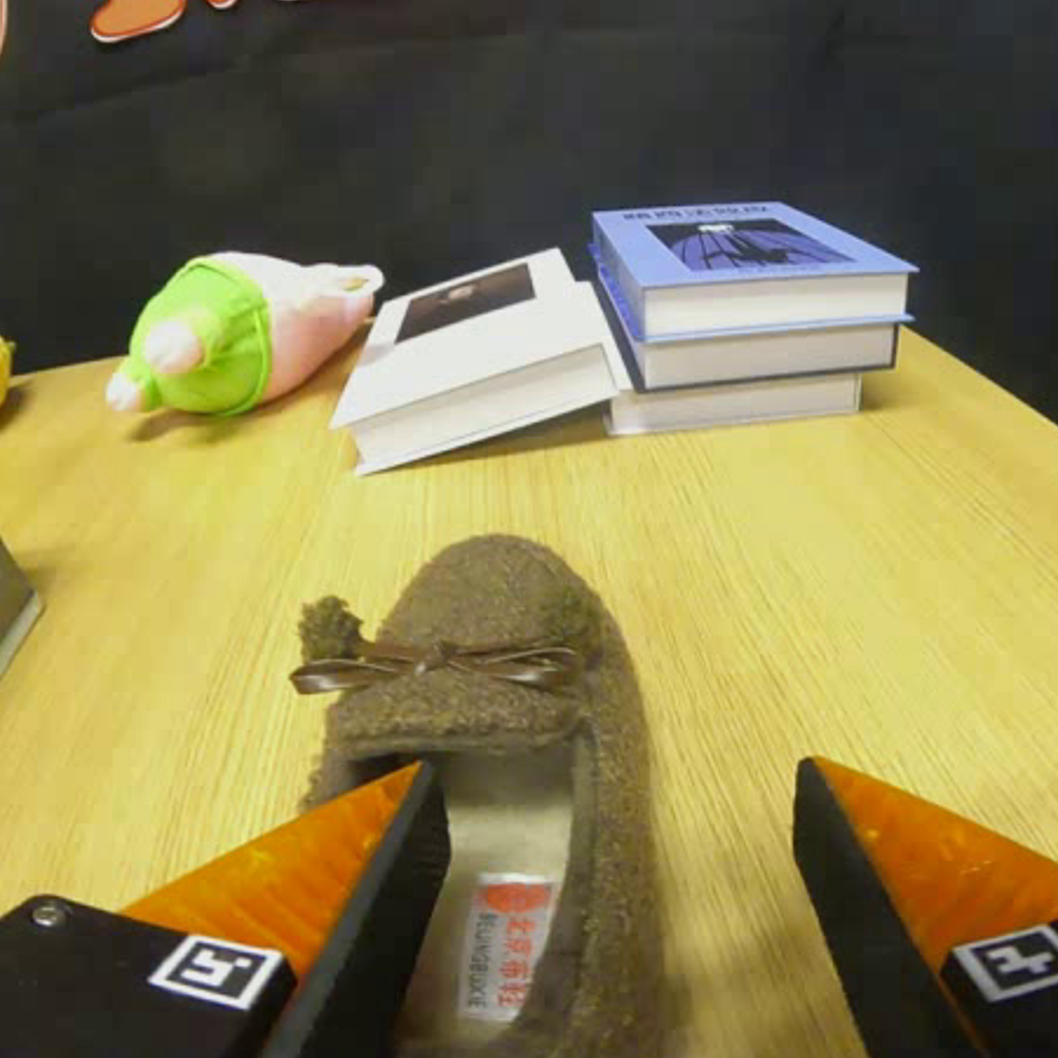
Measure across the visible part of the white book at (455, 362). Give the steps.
Actual size ≈ 16.8 cm
Edges: (340, 398), (605, 317)
Apparent size = √((605 − 340)² + (398 − 317)²) = 277 px
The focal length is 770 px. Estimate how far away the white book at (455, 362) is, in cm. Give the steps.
Depth = focal length × actual size ÷ apparent size = 770 × 16.8 ÷ 277 = 46.7 cm
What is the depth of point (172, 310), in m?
0.442
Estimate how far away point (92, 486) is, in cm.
42.8
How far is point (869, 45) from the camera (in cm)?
70.1
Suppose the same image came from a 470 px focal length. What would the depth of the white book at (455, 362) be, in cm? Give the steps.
Depth = focal length × actual size ÷ apparent size = 470 × 16.8 ÷ 277 = 28.5 cm
